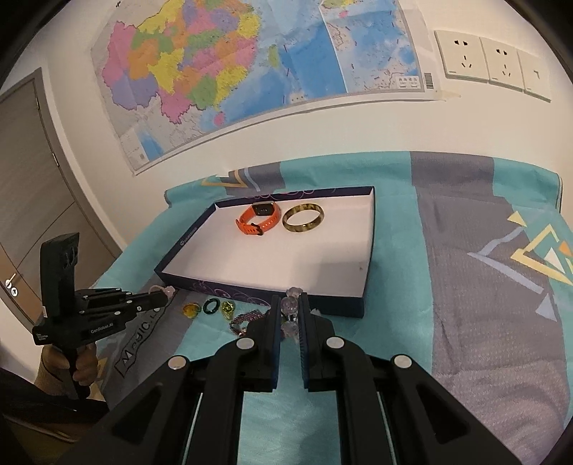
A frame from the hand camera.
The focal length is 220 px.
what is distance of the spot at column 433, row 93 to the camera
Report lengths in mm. Close to 230 millimeters.
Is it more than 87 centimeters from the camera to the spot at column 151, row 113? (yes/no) No.
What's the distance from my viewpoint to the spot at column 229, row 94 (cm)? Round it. The camera is 36 centimeters from the spot at column 229, row 94.
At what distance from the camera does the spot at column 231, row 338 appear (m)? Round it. Roughly 0.21 meters.
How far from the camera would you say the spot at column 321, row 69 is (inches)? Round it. That's 11 inches.
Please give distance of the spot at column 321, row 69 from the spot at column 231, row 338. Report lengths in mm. Best guess: 417 millimeters.
